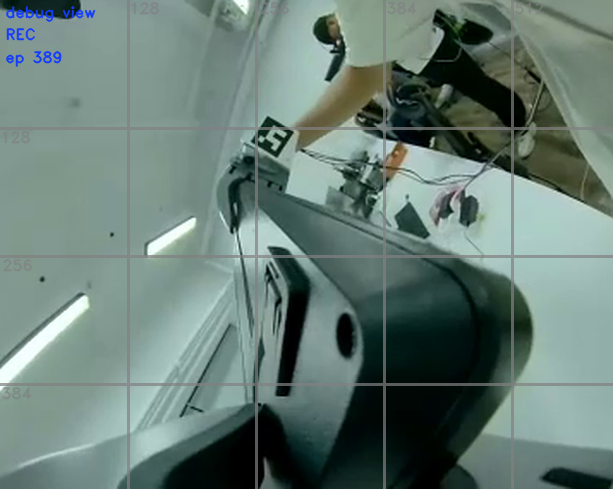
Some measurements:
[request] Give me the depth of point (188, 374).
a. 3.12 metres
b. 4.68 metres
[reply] a. 3.12 metres
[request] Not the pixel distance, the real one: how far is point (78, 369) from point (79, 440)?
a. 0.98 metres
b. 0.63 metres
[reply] a. 0.98 metres
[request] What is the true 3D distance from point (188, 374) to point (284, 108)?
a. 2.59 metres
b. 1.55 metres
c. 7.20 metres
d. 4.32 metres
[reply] d. 4.32 metres
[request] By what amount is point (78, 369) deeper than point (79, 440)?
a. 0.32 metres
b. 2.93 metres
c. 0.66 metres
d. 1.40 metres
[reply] c. 0.66 metres
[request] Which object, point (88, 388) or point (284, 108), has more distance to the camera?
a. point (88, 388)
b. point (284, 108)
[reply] b. point (284, 108)
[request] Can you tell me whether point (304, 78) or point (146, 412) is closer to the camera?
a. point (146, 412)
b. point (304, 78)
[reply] a. point (146, 412)
